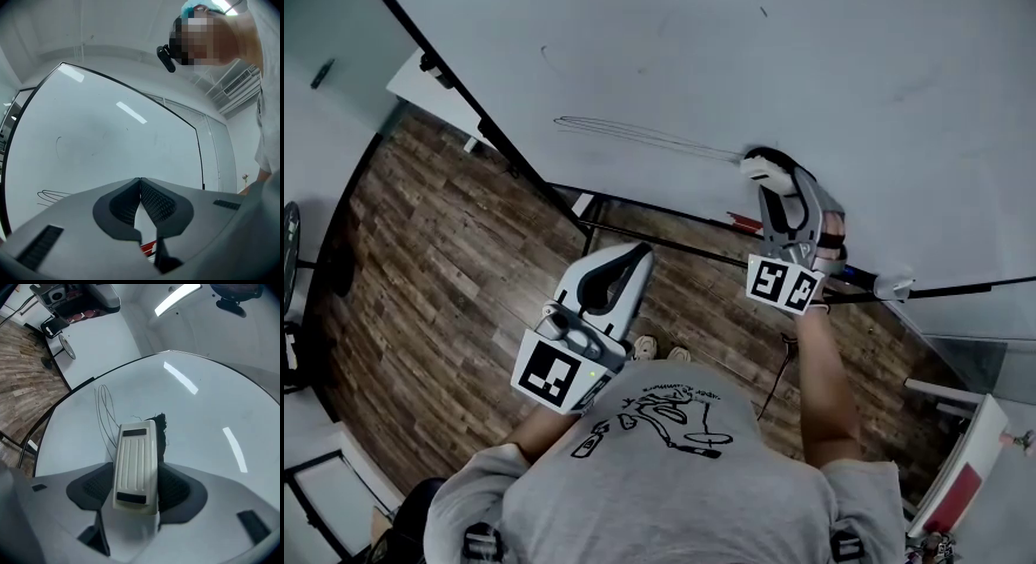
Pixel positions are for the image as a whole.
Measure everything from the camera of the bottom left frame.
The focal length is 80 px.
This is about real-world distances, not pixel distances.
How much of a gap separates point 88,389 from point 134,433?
1.250 ft

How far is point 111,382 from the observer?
30.7 cm

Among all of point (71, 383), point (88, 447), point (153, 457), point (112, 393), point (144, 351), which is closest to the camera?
point (153, 457)

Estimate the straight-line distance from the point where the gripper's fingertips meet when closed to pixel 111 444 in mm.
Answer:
53

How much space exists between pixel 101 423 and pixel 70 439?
10.3 centimetres

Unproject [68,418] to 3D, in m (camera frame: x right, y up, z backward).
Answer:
(-0.257, 0.021, -0.239)

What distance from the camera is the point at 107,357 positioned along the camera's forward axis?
71.54 inches

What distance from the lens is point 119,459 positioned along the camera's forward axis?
9.0 cm

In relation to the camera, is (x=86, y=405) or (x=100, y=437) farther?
(x=86, y=405)

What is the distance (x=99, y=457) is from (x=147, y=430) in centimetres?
10.0

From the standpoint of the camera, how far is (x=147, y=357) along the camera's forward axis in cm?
44.2

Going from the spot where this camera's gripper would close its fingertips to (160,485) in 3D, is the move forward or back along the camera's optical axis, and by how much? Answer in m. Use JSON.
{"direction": "back", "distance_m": 0.032}

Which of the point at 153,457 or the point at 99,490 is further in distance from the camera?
the point at 153,457

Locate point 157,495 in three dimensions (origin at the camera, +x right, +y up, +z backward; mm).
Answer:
(20, -76, -71)

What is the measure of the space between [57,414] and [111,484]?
453 mm

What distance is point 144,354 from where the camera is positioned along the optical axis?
2117 millimetres

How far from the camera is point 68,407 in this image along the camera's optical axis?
0.298 meters

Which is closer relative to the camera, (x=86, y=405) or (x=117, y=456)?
(x=117, y=456)

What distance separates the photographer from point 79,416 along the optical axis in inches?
8.84

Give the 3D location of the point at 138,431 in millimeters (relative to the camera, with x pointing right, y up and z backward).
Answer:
(-2, -9, -101)

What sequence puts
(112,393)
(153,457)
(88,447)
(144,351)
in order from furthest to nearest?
(144,351)
(112,393)
(88,447)
(153,457)

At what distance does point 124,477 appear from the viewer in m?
0.079

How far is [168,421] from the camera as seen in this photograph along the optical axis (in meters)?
0.142

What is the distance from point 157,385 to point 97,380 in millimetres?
344

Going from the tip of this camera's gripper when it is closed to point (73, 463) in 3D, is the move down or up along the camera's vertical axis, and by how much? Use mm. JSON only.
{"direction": "down", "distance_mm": 28}

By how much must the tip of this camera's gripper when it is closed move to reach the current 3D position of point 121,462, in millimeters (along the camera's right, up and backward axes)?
(-8, 10, 18)

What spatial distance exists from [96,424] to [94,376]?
2504 mm
